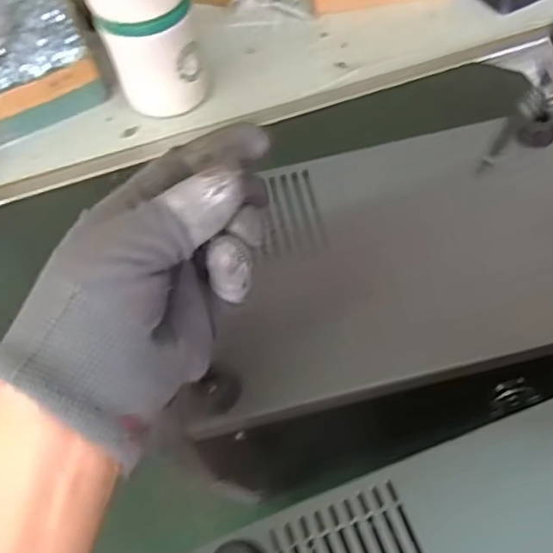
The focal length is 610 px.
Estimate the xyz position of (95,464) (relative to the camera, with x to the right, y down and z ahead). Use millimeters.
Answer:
(-64, 68, 222)

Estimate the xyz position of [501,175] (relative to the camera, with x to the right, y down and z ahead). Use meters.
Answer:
(0.134, -0.059, 0.355)

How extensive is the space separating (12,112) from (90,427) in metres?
0.55

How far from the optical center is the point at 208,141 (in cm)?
25.5

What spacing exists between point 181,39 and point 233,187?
1.468ft

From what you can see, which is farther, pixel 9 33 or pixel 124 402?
pixel 9 33

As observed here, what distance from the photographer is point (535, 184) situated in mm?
347

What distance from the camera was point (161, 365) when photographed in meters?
0.23

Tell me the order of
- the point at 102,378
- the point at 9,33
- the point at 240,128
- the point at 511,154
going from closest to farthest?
the point at 102,378, the point at 240,128, the point at 511,154, the point at 9,33

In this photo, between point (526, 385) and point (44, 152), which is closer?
point (526, 385)

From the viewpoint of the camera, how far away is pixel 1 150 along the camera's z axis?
26.61 inches

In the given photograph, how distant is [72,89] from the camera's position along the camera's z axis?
678 mm

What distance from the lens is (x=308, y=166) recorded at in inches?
14.93

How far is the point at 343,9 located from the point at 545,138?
0.45 metres

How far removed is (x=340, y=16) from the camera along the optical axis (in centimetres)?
74.3

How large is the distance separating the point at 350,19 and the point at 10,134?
0.41 m

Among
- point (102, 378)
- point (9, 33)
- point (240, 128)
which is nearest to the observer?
point (102, 378)

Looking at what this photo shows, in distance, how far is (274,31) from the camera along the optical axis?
2.457 ft

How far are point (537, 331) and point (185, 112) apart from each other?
0.47 m

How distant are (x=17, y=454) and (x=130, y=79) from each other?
524 mm

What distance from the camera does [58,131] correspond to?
693 mm

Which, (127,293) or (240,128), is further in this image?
(240,128)

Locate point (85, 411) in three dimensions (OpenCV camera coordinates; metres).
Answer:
(-0.064, 0.047, 0.212)
